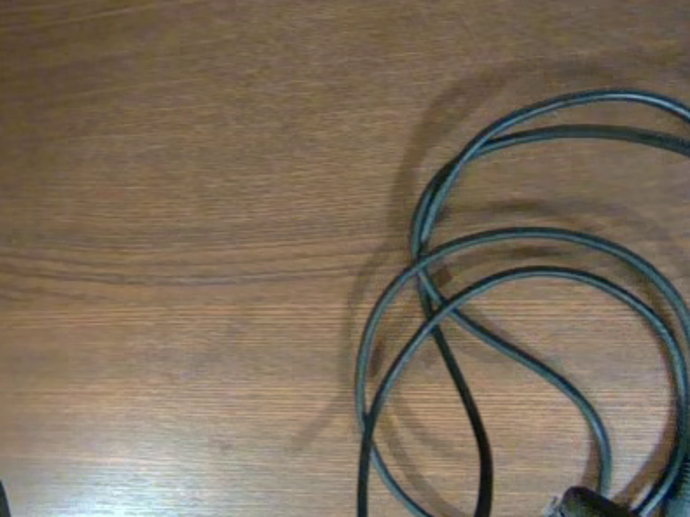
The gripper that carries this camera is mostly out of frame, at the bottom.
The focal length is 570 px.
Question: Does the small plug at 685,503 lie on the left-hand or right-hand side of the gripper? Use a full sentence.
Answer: The small plug at 685,503 is positioned to the gripper's right.

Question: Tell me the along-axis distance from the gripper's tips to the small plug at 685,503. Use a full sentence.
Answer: Along where the gripper points, the separation between its tips and the small plug at 685,503 is 14 cm.

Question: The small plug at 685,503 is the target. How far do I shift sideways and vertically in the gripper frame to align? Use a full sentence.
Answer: To line the gripper up with the small plug at 685,503 in its own frame, it should move 20 cm right and 14 cm down.

